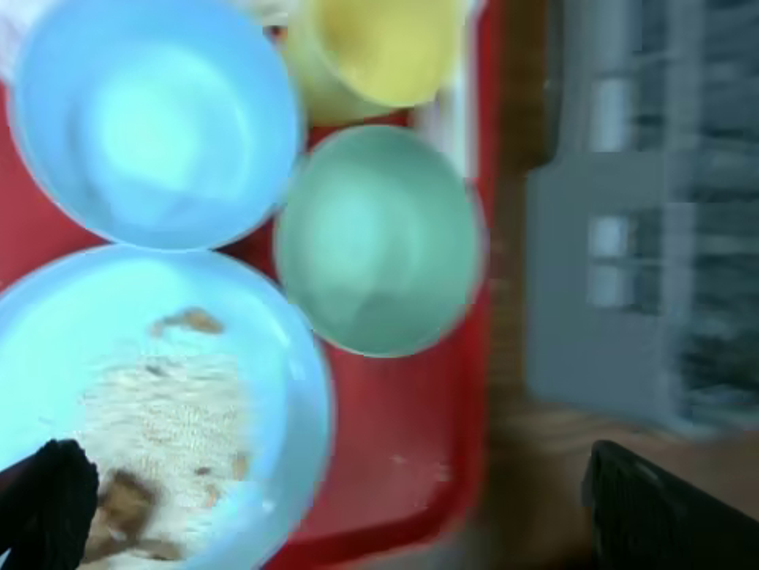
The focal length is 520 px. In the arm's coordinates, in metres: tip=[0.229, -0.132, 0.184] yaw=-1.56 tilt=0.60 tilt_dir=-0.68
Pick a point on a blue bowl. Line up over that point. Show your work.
Blue bowl: pixel (157, 121)
Where the gripper would land: (192, 345)
Gap right in the picture: about -0.019 m
Gap up in the picture: about 0.114 m
Picture right, in the arm's axes = (cos(yaw), sin(yaw)) = (cos(-1.56), sin(-1.56)) = (0.011, -1.000)
Picture up, in the arm's axes = (-sin(yaw), cos(yaw)) = (1.000, 0.011)
Move = gap right * picture right + gap up * picture up = -0.019 * (0.011, -1.000) + 0.114 * (1.000, 0.011) = (0.114, 0.020) m
Goal = tip + move = (0.229, -0.132) + (0.114, 0.020) = (0.343, -0.112) m
Length of the move = sqrt(0.114^2 + 0.020^2) = 0.116 m
Lined up before the move (within 0.02 m)? 0.116 >= 0.02, so no
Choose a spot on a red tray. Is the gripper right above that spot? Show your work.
Red tray: pixel (399, 490)
Where the gripper would land: (192, 345)
Gap right in the picture: about 0.132 m
Gap up in the picture: about -0.100 m
Picture right, in the arm's axes = (cos(yaw), sin(yaw)) = (cos(-1.56), sin(-1.56)) = (0.011, -1.000)
Picture up, in the arm's axes = (-sin(yaw), cos(yaw)) = (1.000, 0.011)
Move = gap right * picture right + gap up * picture up = 0.132 * (0.011, -1.000) + (-0.100) * (1.000, 0.011) = (-0.099, -0.133) m
Goal = tip + move = (0.229, -0.132) + (-0.099, -0.133) = (0.130, -0.265) m
Length of the move = sqrt((-0.099)^2 + (-0.133)^2) = 0.166 m
Lined up (within 0.02 m)? 0.166 >= 0.02, so no
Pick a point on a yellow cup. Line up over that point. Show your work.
Yellow cup: pixel (367, 48)
Where the gripper would land: (192, 345)
Gap right in the picture: about 0.093 m
Gap up in the picture: about 0.167 m
Picture right, in the arm's axes = (cos(yaw), sin(yaw)) = (cos(-1.56), sin(-1.56)) = (0.011, -1.000)
Picture up, in the arm's axes = (-sin(yaw), cos(yaw)) = (1.000, 0.011)
Move = gap right * picture right + gap up * picture up = 0.093 * (0.011, -1.000) + 0.167 * (1.000, 0.011) = (0.168, -0.091) m
Goal = tip + move = (0.229, -0.132) + (0.168, -0.091) = (0.397, -0.223) m
Length of the move = sqrt(0.168^2 + (-0.091)^2) = 0.191 m
Lined up before the move (within 0.02 m)? 0.191 >= 0.02, so no
